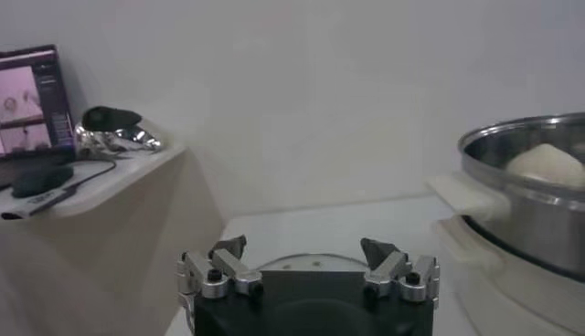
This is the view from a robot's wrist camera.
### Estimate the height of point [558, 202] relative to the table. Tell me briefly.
Point [558, 202] is 21.1 centimeters above the table.

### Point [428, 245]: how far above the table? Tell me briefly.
Measured up from the table, point [428, 245] is at 0.0 centimeters.

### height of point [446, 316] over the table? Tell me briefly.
Relative to the table, the height of point [446, 316] is 0.0 centimeters.

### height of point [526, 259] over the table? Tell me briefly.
Measured up from the table, point [526, 259] is at 15.3 centimeters.

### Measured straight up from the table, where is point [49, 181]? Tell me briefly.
Relative to the table, the height of point [49, 181] is 22.2 centimeters.

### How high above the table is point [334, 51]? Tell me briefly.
Measured up from the table, point [334, 51] is at 34.3 centimeters.

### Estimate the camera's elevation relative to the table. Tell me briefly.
The camera is 33.9 centimeters above the table.

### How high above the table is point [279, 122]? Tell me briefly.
Relative to the table, the height of point [279, 122] is 21.3 centimeters.

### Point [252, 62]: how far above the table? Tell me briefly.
Point [252, 62] is 34.8 centimeters above the table.

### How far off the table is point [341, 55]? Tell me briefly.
Relative to the table, the height of point [341, 55] is 33.2 centimeters.

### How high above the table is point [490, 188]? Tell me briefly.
Measured up from the table, point [490, 188] is at 20.1 centimeters.

